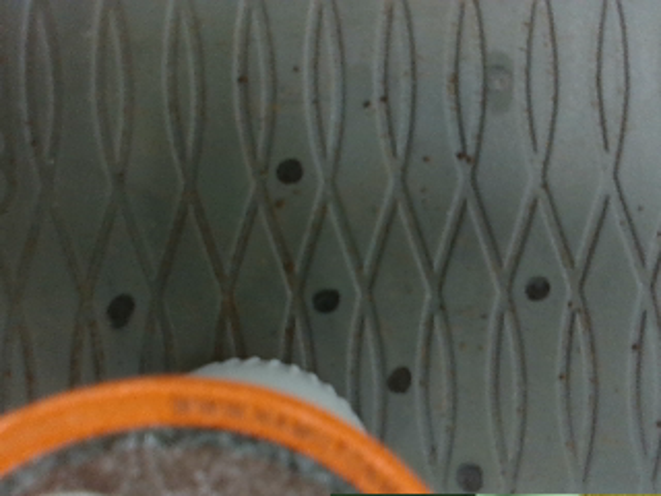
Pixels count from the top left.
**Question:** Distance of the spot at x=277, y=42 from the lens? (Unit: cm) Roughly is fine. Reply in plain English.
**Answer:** That's 9 cm.

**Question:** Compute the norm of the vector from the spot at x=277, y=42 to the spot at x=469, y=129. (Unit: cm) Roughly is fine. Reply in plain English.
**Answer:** About 3 cm apart.

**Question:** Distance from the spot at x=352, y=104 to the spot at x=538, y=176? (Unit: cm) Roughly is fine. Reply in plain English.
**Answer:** 3 cm

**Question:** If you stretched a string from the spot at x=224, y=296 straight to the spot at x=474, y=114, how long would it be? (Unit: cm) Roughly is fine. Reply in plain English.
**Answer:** Roughly 4 cm in a straight line.

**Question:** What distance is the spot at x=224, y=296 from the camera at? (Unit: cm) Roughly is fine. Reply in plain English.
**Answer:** Depth: 9 cm.

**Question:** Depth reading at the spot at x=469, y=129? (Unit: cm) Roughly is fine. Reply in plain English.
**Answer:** Somewhere near 9 cm.

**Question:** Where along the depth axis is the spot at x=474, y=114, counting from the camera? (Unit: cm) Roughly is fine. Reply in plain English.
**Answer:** Depth: 9 cm.

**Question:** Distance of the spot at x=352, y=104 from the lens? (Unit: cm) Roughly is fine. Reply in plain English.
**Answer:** It's 9 cm away.

